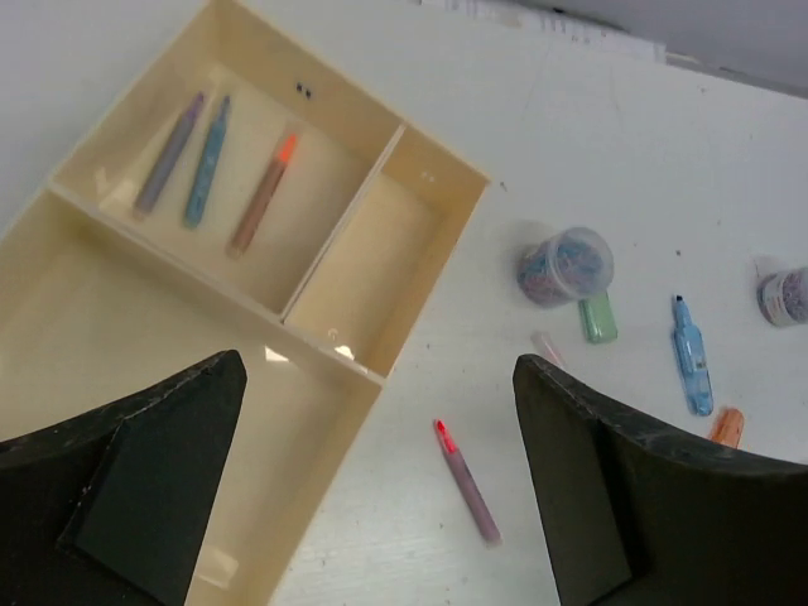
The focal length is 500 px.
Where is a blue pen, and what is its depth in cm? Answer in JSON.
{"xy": [688, 344], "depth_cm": 47.0}
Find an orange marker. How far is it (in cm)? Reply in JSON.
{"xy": [250, 220], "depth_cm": 35.6}
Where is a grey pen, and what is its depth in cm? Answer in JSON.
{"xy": [167, 160], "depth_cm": 34.4}
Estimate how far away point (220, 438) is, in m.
0.132
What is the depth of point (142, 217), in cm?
33.8
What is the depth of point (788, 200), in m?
0.571
